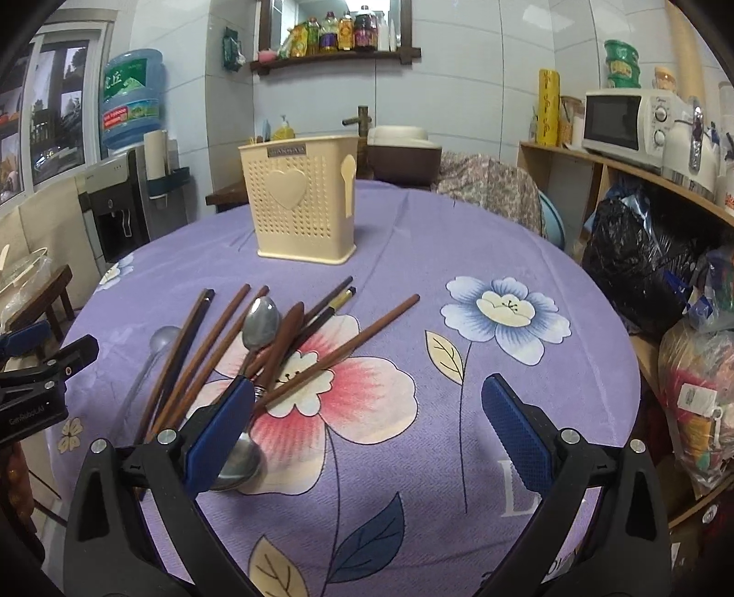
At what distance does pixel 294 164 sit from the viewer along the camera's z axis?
285 millimetres

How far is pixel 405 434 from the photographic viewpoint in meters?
0.157

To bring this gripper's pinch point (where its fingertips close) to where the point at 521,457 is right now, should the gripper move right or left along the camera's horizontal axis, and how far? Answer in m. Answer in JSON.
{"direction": "right", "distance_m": 0.049}

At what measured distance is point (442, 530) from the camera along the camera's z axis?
0.103 m

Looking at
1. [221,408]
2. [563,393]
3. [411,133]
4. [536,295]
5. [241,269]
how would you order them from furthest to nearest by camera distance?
1. [411,133]
2. [241,269]
3. [536,295]
4. [563,393]
5. [221,408]

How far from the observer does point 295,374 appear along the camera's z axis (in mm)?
198

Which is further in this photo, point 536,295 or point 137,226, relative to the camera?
point 137,226

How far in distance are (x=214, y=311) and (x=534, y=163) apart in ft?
4.666

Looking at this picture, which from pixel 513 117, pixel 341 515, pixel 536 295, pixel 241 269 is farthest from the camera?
pixel 513 117

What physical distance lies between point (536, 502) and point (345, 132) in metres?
1.347

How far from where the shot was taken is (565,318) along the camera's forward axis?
0.804ft

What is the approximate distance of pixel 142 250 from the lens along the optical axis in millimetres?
401

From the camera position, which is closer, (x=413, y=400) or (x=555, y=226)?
(x=413, y=400)

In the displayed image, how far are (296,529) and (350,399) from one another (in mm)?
95

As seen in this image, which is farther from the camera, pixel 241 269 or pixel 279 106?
pixel 279 106

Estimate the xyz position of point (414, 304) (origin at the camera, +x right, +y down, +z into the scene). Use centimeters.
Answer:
(4.6, 0.8, 27.4)

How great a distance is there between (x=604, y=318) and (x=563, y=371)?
127 millimetres

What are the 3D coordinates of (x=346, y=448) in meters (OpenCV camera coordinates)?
(-0.013, 0.090, 0.149)

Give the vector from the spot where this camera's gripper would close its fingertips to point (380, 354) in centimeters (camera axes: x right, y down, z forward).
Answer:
(0.9, 0.9, 8.8)

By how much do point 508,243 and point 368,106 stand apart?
40.18 inches

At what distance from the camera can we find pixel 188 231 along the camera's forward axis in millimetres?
480

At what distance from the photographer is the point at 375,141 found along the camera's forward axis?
74.5 cm

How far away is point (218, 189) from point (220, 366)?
0.997 meters

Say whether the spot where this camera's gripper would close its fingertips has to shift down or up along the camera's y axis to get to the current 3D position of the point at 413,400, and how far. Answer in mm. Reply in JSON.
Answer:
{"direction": "down", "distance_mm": 33}

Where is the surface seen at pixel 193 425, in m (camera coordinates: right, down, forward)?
(-0.053, 0.039, 0.068)

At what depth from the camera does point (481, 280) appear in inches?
12.29

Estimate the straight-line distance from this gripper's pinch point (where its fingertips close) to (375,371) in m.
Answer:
0.075
